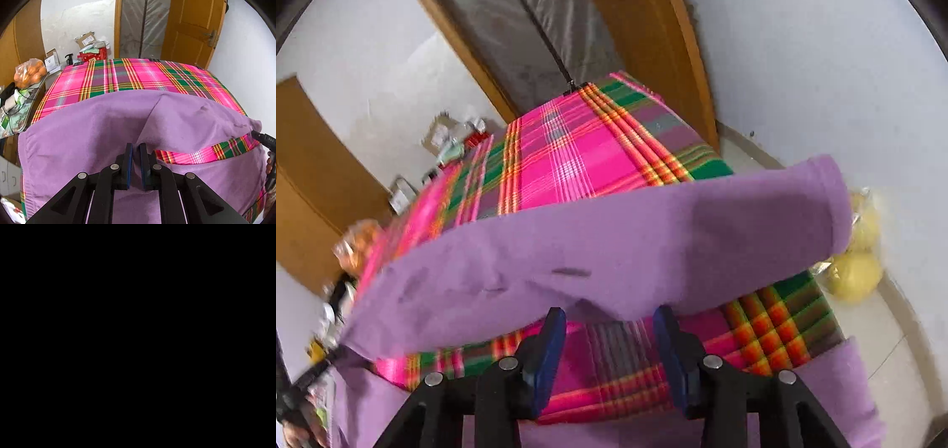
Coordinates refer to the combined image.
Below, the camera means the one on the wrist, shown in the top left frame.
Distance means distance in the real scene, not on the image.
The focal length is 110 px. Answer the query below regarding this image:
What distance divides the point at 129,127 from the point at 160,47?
1.892m

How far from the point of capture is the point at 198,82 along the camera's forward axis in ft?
1.127

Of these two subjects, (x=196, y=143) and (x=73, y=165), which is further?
(x=196, y=143)

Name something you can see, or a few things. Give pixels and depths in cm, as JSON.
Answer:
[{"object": "worktop", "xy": [141, 77], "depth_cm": 31.2}, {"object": "purple garment", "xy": [97, 131], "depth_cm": 17.3}]

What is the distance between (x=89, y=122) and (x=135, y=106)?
92mm

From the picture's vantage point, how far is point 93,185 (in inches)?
2.42

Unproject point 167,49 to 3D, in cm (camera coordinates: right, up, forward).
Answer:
(48.5, 108.9, 137.8)

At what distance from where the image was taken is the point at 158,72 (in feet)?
1.127

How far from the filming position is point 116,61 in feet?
1.248

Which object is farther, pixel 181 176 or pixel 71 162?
pixel 71 162

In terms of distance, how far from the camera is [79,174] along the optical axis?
0.209 feet

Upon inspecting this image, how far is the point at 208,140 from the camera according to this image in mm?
171

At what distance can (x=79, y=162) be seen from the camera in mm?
140

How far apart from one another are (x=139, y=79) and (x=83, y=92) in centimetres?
16.2

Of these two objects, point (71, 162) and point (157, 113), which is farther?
point (157, 113)

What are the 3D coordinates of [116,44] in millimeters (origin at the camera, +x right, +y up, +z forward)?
(-265, 939, 1106)

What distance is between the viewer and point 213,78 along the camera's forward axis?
0.411 metres

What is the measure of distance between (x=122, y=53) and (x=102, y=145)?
1.717m
